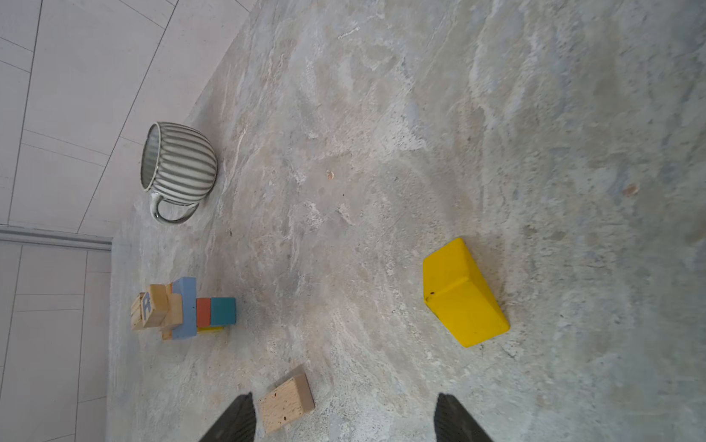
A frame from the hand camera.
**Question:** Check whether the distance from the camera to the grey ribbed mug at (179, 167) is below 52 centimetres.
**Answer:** yep

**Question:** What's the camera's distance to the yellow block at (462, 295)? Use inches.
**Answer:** 6.1 inches, roughly.

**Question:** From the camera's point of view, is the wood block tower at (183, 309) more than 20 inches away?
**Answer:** nope

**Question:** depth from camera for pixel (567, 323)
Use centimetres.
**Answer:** Looks like 14.6 centimetres.

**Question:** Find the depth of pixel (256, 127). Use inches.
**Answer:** Looks like 14.5 inches.

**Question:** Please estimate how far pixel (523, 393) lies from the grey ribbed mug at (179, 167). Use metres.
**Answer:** That's roughly 0.408 metres.

